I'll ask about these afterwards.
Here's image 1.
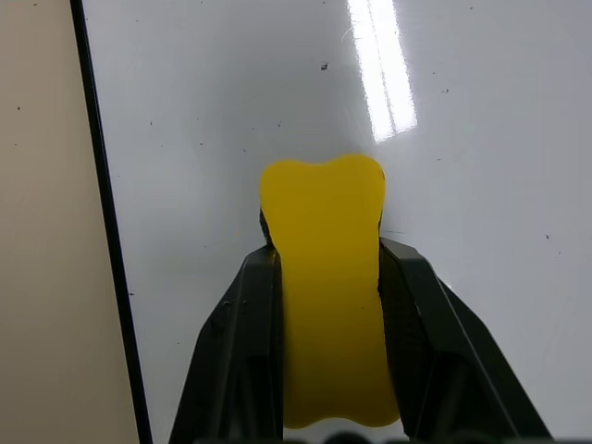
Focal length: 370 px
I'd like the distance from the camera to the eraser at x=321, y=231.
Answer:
8 cm
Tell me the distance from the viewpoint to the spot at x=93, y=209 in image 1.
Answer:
12 cm
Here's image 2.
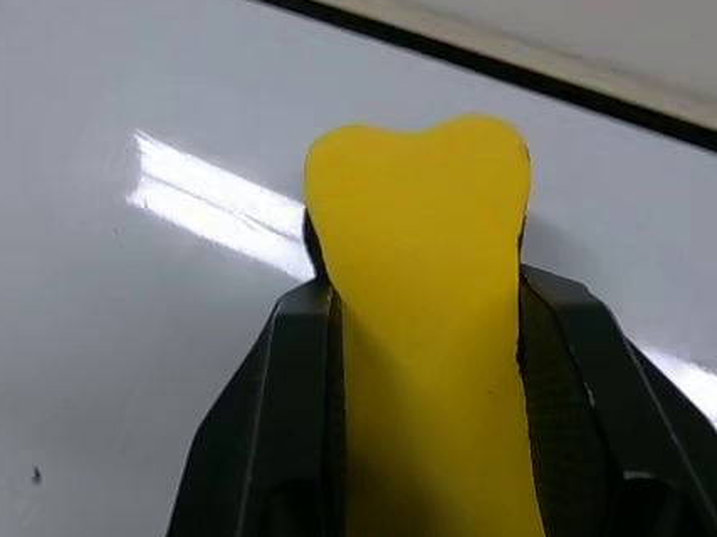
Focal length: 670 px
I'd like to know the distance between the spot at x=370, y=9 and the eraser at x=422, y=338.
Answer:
8 cm
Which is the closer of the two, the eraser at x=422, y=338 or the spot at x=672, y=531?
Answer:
The spot at x=672, y=531
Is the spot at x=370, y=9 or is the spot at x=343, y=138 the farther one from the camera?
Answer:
The spot at x=370, y=9
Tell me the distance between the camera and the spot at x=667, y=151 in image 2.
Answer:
13 cm
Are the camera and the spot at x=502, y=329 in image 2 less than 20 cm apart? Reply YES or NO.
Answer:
YES
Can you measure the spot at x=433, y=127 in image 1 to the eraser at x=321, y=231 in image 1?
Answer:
6 cm
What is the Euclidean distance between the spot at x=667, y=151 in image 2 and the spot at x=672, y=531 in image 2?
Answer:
8 cm
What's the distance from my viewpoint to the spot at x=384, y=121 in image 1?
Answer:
12 cm
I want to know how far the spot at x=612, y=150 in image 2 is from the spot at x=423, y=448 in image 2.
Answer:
7 cm
